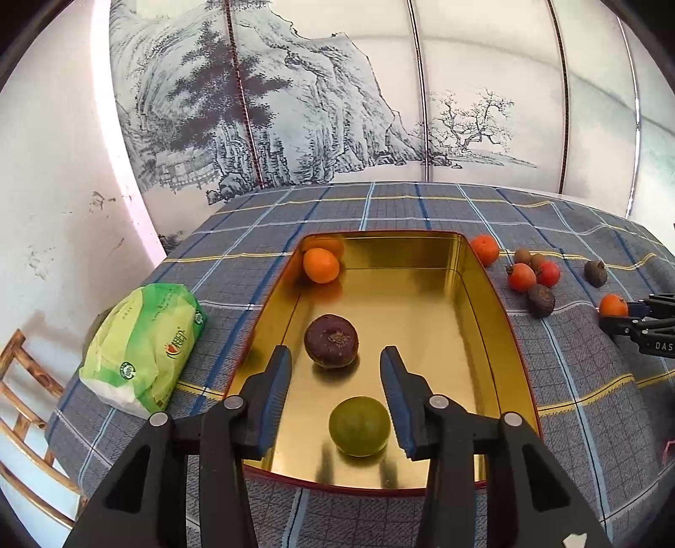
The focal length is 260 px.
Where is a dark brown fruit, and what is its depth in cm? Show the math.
Position in the image: (331, 339)
Opposite edges: (326, 314), (335, 368)
Span in pixels = √((335 - 326)² + (368 - 314)²) = 55 px
Real span ≈ 4.1 cm
Distance = focal length × real span / span in pixels = 260 × 4.1 / 55 = 19.4 cm
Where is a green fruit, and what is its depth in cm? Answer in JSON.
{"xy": [359, 427], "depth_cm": 12.6}
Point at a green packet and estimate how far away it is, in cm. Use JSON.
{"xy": [139, 350], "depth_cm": 16.7}
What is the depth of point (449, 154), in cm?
63.1
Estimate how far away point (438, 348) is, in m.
0.199
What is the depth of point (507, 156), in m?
0.580
